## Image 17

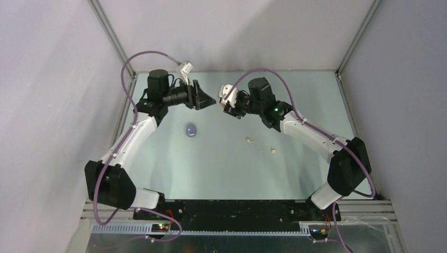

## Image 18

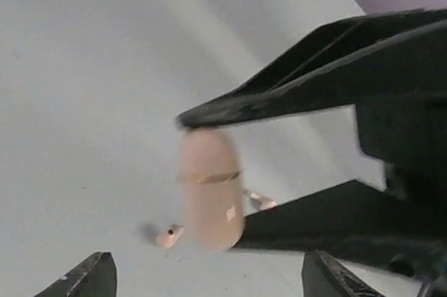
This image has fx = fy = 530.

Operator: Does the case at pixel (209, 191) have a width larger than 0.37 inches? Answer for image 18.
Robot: yes
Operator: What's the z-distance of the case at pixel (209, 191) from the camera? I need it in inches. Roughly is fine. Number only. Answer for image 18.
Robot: 7
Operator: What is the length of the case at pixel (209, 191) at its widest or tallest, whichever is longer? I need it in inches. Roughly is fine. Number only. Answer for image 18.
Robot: 2
